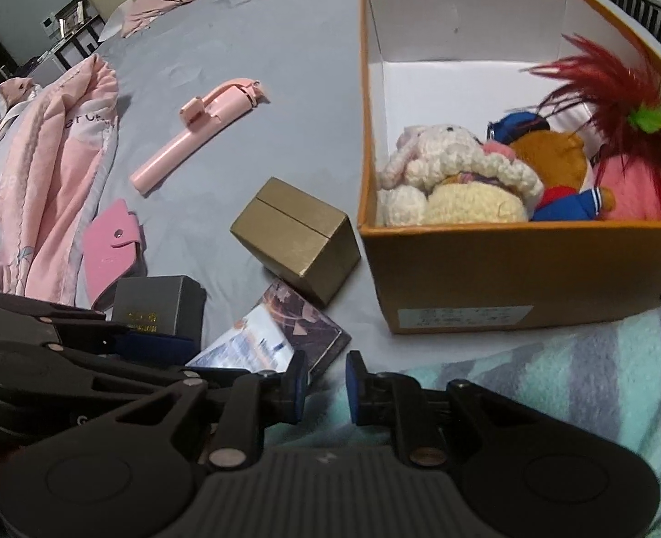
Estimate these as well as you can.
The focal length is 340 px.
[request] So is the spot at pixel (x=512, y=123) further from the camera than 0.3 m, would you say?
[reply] no
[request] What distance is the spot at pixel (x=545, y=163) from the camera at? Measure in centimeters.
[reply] roughly 16.6 cm
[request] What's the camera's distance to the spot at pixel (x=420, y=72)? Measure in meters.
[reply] roughly 0.315 m
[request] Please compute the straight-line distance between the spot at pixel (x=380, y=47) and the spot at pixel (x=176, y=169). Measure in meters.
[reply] roughly 0.263 m
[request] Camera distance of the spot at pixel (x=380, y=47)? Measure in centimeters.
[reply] roughly 31.3 cm
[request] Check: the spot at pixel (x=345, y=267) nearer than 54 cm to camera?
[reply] yes
